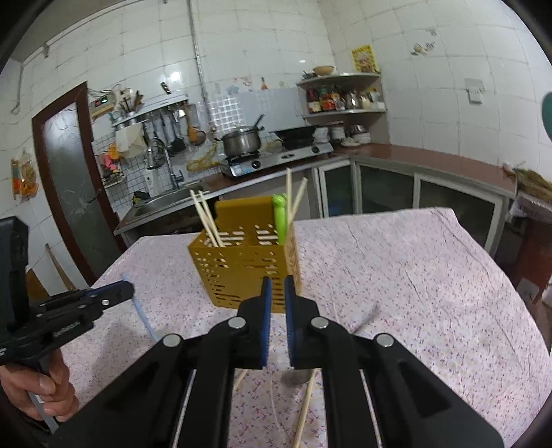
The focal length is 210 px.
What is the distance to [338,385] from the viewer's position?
48mm

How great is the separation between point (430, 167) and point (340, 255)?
847 mm

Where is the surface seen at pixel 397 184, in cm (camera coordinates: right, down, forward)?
(73.8, -25.6, 112.8)

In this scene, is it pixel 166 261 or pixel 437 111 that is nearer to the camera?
pixel 166 261

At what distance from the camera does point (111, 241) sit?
1.380 meters

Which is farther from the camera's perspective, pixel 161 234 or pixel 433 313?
pixel 161 234

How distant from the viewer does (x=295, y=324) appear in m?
0.083

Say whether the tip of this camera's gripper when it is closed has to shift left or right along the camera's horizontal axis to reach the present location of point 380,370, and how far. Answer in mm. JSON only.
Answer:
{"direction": "right", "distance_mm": 35}

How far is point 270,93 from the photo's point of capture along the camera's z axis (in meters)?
1.539

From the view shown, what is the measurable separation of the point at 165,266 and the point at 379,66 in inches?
79.76

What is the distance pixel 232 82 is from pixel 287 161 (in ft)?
2.839

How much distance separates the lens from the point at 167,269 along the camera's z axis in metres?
0.484

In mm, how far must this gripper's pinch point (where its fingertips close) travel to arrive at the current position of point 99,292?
168

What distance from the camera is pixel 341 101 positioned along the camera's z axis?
152.0 centimetres

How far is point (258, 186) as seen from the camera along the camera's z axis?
47.83 inches

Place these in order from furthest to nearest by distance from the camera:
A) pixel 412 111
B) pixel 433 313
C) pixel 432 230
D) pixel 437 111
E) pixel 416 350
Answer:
pixel 412 111
pixel 437 111
pixel 432 230
pixel 433 313
pixel 416 350

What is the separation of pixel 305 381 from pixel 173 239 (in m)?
0.586

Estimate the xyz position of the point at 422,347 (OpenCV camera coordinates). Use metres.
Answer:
(0.196, 0.163, 0.201)

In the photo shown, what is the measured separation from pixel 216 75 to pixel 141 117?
0.654 meters

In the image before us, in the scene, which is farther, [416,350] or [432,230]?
[432,230]

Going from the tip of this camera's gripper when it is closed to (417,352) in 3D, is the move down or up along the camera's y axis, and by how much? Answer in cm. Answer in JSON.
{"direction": "down", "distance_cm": 13.1}

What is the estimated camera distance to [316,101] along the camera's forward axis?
1.617 meters

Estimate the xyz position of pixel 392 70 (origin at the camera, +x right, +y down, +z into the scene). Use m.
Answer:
(0.938, -1.271, 1.179)

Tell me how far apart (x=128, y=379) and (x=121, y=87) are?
1.834m

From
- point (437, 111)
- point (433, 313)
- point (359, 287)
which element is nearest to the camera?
point (433, 313)

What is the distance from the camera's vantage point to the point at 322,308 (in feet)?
1.032

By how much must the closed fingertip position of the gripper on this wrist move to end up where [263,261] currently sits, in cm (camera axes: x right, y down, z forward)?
(-1.8, 0.9, 15.2)
